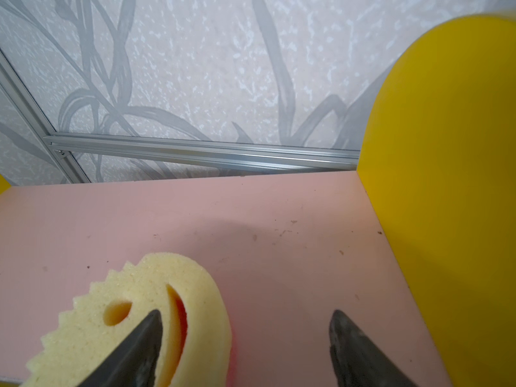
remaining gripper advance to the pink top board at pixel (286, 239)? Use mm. Roughly 90 millimeters.
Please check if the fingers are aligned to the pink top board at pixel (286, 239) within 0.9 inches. No.
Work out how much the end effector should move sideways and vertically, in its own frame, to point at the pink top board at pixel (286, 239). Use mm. 40 millimeters right / 30 millimeters down.
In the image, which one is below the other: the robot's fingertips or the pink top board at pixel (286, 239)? The robot's fingertips.
